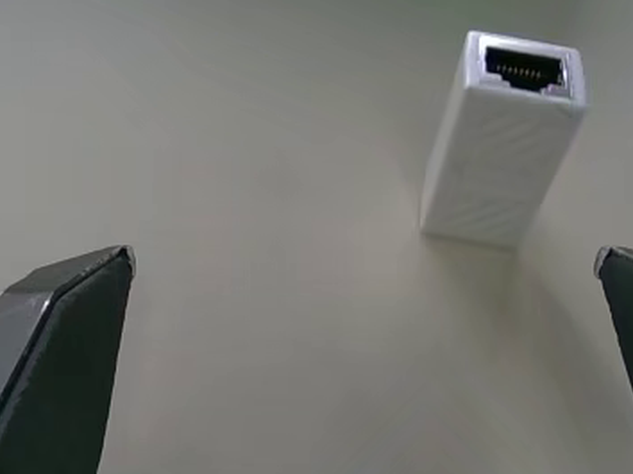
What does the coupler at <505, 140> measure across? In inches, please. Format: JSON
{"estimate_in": 0.8}
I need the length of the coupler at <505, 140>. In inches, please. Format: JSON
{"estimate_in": 1.5}
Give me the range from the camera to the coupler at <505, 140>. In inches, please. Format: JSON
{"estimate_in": 4.8}
